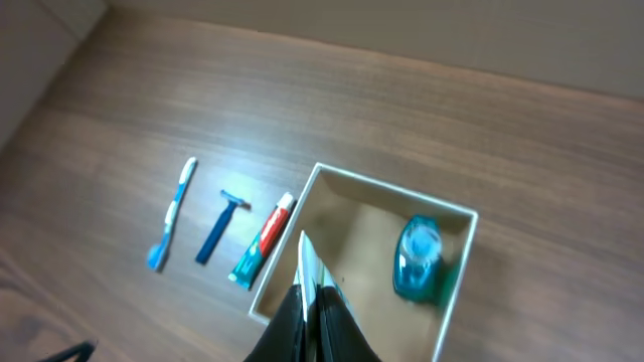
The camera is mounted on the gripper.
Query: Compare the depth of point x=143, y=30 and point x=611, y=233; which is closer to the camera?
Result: Point x=611, y=233.
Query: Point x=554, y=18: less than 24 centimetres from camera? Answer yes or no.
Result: No.
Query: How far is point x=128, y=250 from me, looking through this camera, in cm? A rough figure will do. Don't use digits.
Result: Fifty-one centimetres.
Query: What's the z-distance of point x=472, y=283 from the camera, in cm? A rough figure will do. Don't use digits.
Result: Forty centimetres.
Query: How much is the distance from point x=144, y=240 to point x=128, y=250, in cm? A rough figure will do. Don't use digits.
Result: Three centimetres.
